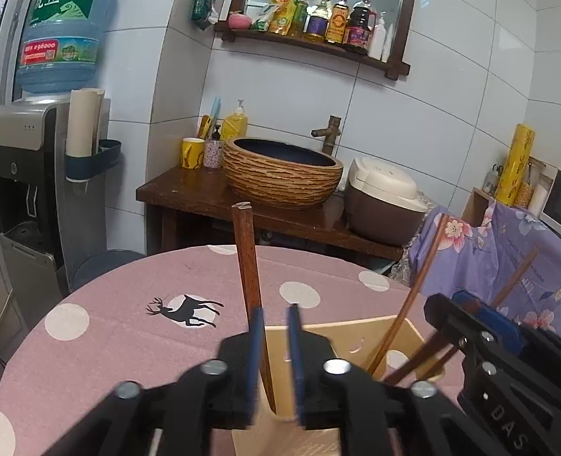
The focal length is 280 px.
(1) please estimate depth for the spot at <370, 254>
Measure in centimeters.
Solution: Its depth is about 79.4 centimeters.
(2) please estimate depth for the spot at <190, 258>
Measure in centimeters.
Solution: Its depth is about 49.6 centimeters.
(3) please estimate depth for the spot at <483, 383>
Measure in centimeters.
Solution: Its depth is about 6.5 centimeters.
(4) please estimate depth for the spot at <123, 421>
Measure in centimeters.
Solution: Its depth is about 4.8 centimeters.
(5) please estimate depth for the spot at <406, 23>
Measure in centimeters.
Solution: Its depth is about 82.5 centimeters.
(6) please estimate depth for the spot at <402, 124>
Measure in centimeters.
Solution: Its depth is about 103.8 centimeters.
